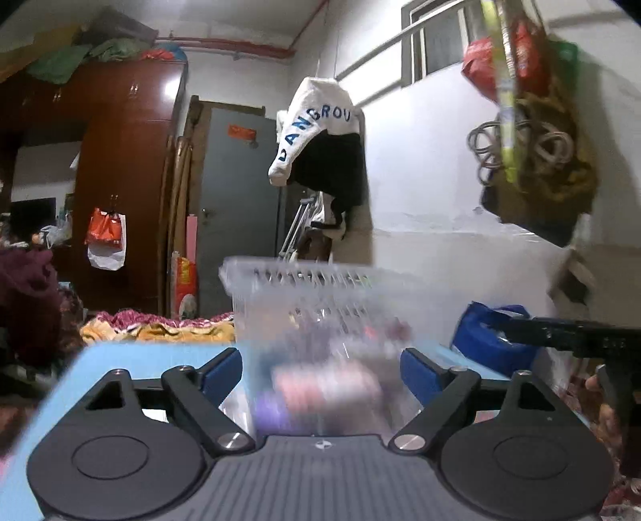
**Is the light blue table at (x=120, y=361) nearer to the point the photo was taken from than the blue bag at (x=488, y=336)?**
Yes.

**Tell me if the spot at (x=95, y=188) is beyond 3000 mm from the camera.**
No.

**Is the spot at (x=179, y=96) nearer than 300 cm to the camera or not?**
Yes.

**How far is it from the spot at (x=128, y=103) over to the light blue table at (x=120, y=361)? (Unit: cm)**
250.8 cm.

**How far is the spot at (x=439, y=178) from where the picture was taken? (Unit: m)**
0.998 m.

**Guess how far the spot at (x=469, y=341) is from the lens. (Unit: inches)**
28.5 in.

